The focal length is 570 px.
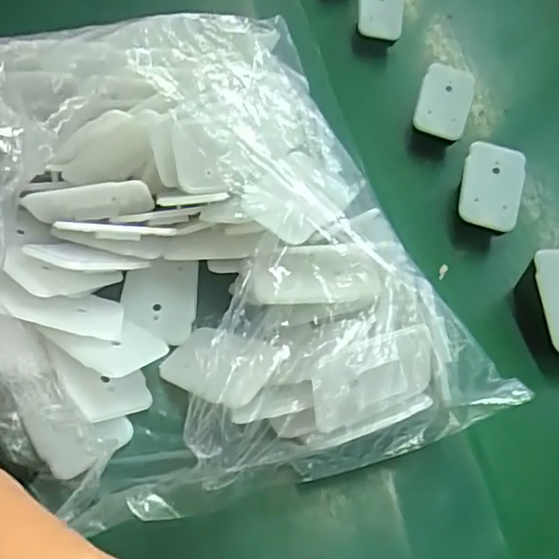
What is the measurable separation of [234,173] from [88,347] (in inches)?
4.69

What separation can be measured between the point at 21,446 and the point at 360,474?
0.175 m

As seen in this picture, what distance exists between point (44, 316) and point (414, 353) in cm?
19.2

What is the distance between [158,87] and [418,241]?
0.220 metres

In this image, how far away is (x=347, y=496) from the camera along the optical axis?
0.960ft

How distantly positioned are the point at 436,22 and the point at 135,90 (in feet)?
1.099

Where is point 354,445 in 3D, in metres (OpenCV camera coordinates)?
(0.037, 0.082, 0.279)

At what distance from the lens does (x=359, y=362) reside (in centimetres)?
27.3

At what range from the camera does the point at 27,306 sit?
0.961 feet

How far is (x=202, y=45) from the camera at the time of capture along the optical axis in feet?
1.139

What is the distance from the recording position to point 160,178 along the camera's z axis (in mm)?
334

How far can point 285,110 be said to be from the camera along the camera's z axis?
33.4cm

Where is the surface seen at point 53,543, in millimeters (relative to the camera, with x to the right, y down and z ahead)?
(-85, 99, 212)

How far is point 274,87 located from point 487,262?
199mm

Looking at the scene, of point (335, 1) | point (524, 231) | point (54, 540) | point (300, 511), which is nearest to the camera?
point (54, 540)

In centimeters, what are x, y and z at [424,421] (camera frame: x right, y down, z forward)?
(7.4, 7.2, 28.8)

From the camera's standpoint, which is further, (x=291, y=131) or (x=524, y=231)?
(x=524, y=231)

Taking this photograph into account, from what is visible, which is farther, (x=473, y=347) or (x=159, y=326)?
(x=159, y=326)

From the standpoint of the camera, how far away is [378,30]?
19.82 inches

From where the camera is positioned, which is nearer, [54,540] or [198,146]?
[54,540]

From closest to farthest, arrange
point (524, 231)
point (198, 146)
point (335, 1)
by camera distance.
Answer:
point (198, 146) → point (524, 231) → point (335, 1)

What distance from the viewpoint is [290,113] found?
0.336 meters

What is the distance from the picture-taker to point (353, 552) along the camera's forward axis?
0.285m
